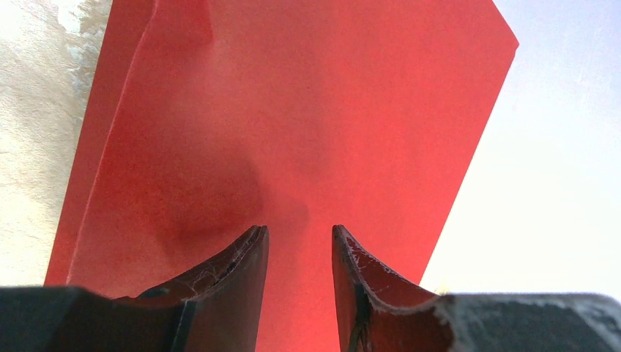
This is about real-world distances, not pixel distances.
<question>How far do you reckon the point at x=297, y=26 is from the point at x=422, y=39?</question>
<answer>About 0.081 m.</answer>
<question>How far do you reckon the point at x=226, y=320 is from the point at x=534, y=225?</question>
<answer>About 0.412 m.</answer>
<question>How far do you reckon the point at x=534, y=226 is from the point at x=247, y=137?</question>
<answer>About 0.381 m.</answer>
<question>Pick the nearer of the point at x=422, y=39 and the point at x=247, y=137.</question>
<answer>The point at x=247, y=137.</answer>
